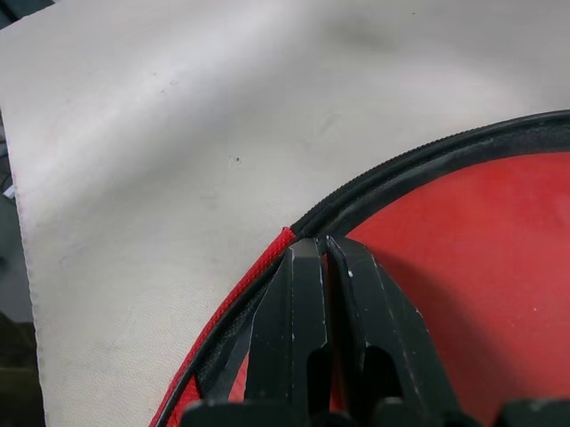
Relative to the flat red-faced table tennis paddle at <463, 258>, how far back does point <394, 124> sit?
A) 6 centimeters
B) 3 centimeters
A) 6 centimeters
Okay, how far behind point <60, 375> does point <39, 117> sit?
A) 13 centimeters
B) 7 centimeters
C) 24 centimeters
A) 13 centimeters
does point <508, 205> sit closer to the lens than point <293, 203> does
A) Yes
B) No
A) Yes
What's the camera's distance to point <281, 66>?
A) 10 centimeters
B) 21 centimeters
B) 21 centimeters
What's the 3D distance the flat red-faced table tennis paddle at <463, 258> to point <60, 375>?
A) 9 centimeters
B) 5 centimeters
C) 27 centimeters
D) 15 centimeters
D) 15 centimeters
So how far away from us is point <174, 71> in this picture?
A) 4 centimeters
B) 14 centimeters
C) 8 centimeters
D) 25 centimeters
D) 25 centimeters
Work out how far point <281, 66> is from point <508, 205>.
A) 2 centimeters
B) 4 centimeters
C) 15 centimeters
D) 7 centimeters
C) 15 centimeters
